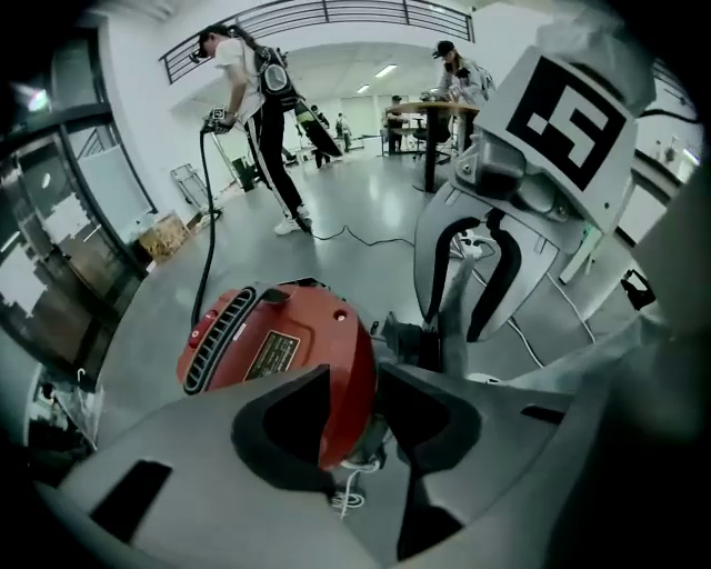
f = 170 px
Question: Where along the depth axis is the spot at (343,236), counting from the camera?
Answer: about 1069 mm

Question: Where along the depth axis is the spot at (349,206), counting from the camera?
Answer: about 1366 mm

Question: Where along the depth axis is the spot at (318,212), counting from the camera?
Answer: about 1343 mm

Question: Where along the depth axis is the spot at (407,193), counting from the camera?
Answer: about 1447 mm

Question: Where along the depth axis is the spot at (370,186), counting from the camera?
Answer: about 1665 mm

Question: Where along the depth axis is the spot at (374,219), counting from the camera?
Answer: about 1171 mm

